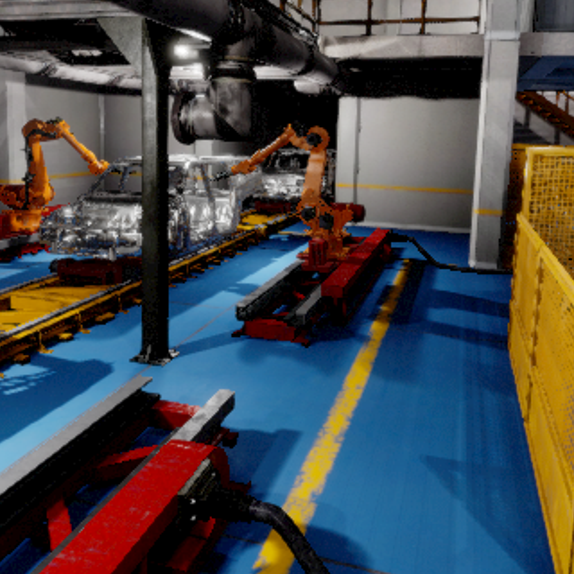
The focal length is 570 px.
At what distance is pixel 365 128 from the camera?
14.1 metres

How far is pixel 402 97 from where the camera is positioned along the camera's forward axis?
13.7 meters

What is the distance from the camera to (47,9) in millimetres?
5465

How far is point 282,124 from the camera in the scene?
2118 cm

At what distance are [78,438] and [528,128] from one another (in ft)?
67.3

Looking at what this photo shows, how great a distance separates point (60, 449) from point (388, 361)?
3.47m

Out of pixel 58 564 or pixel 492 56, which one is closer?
pixel 58 564

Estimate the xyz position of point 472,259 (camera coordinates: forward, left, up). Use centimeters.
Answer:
(1041, -339, 56)

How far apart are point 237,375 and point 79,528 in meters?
2.66

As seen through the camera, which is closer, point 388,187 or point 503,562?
point 503,562

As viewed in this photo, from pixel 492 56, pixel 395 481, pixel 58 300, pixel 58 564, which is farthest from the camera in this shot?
pixel 492 56

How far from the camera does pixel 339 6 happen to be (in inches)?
833

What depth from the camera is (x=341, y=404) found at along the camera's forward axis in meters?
5.18

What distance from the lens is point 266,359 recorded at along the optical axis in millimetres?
6099

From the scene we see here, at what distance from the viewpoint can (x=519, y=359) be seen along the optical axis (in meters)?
5.69

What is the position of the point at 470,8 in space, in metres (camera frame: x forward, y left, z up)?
(19.85, -6.81, 10.32)

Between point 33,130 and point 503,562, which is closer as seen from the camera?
point 503,562

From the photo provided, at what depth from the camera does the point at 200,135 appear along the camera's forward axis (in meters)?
6.24

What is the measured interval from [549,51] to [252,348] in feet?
24.5

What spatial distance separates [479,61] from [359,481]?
10402 millimetres

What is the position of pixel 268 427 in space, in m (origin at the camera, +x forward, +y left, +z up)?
(4.77, 0.14, -1.08)

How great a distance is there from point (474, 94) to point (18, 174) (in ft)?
35.7

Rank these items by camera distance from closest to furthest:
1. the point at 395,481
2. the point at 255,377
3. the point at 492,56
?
the point at 395,481 → the point at 255,377 → the point at 492,56
